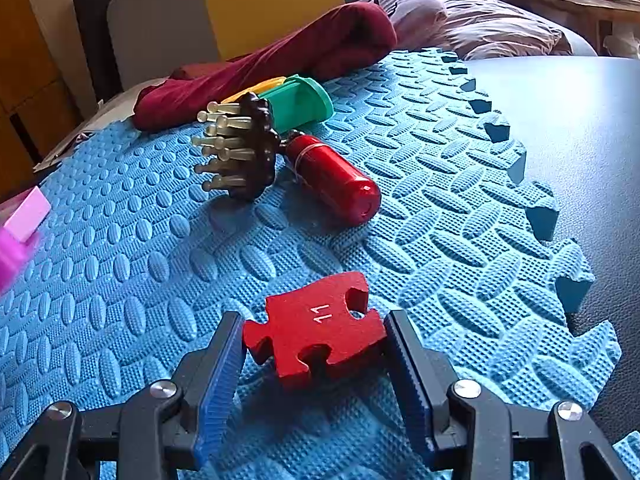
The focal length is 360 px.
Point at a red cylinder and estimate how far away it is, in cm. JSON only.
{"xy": [345, 188], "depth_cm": 16.7}
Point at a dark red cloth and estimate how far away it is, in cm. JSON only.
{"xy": [349, 37], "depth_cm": 32.7}
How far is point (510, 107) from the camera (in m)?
0.27
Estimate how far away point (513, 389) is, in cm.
9.7
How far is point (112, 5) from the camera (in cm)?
91.4
